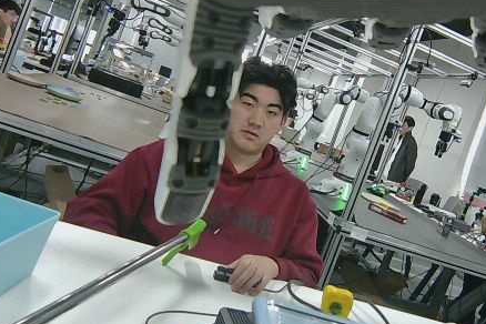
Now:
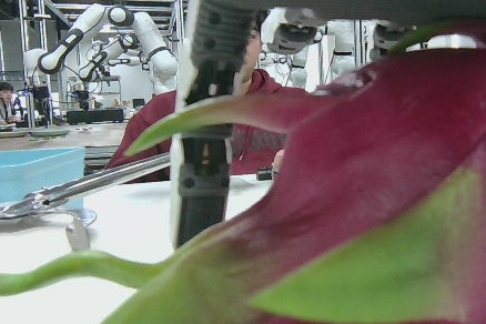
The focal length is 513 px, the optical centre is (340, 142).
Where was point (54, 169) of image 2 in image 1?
[18, 246]
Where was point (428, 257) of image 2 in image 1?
out of view
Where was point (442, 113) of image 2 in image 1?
out of view
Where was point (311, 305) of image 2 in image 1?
out of view
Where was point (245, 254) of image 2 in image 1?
out of view
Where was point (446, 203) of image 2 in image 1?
out of view
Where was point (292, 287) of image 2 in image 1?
out of view
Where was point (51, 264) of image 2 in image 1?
out of view
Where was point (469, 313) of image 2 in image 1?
out of view
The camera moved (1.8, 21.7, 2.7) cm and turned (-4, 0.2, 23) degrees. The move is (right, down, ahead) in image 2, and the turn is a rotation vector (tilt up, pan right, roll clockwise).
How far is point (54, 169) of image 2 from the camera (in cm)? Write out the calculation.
Match in image 1: (18, 246)
Lens distortion: small
Without the rotation = (18, 246) rotated by (4, -0.2, -23) degrees = (80, 325)
Disparity in y = 325 − 169 = 156 px
Pixels from centre = 325 − 142 = 183 px
Depth = (focal length × move down − pixels from centre × move ahead) / disparity = (513 × 21.7 − 183 × 2.7) / 156 = (11132.1 − 494.1) / 156 = 10638 / 156 = 68.2 cm
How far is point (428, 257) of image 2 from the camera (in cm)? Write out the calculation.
Match in image 1: out of view, so can't triangulate
Depth by eye ≈ 9.2 cm
